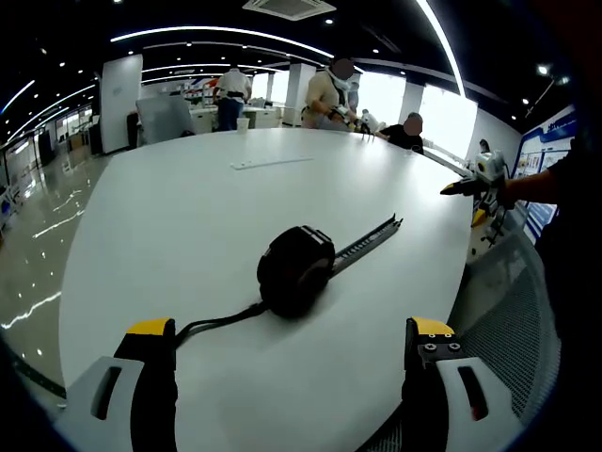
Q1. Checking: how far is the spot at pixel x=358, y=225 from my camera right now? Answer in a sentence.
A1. That's 15.3 inches.

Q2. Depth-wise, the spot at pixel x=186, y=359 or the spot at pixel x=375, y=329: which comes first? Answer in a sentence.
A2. It's the spot at pixel x=186, y=359.

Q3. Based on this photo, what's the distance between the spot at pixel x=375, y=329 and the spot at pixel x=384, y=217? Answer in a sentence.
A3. I'd say 11.5 inches.

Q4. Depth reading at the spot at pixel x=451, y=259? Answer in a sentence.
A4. The spot at pixel x=451, y=259 sits about 13.5 inches away.

